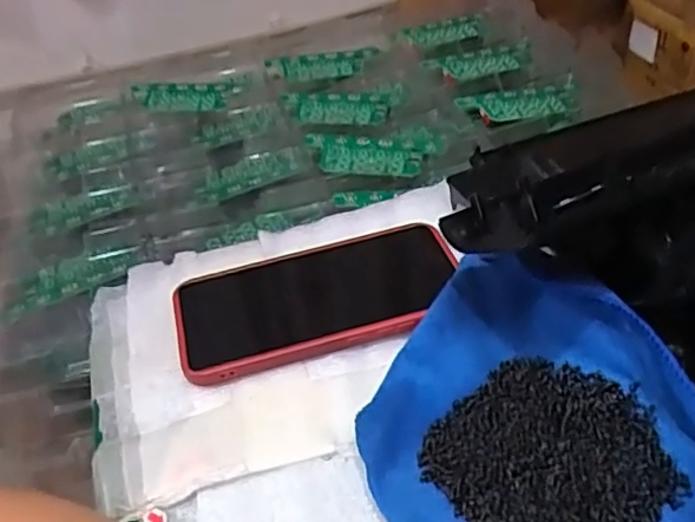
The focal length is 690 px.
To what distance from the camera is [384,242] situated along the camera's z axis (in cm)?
43.3

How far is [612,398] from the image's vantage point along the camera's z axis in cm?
32.8

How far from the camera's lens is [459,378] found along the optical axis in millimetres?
339

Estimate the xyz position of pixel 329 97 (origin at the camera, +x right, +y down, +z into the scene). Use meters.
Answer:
(-0.019, -0.175, 0.733)

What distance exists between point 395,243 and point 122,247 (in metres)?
0.273

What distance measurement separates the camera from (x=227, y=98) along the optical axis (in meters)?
0.760

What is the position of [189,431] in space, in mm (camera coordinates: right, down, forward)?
(-80, 86, 346)

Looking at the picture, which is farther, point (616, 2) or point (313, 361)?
point (616, 2)

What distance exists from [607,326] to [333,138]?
1.284 ft

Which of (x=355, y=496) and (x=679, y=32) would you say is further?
(x=679, y=32)

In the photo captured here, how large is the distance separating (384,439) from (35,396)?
35.8cm

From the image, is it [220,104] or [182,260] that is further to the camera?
[220,104]

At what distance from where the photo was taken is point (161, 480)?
325 mm

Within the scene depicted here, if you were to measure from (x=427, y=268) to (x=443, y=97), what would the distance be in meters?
0.308

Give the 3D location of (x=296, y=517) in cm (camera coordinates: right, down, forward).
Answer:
(-2.3, 11.5, 30.8)

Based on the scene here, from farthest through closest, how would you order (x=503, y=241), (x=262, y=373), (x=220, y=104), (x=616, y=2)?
(x=616, y=2) > (x=220, y=104) > (x=262, y=373) > (x=503, y=241)

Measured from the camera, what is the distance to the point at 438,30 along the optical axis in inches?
31.84

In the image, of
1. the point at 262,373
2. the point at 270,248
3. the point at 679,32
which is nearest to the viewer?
the point at 262,373

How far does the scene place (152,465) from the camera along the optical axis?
0.334 m

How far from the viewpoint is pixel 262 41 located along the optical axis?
0.857m

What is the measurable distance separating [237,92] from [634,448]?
58.6 centimetres

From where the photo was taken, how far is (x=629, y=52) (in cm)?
165.3

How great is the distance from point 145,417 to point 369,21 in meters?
0.681
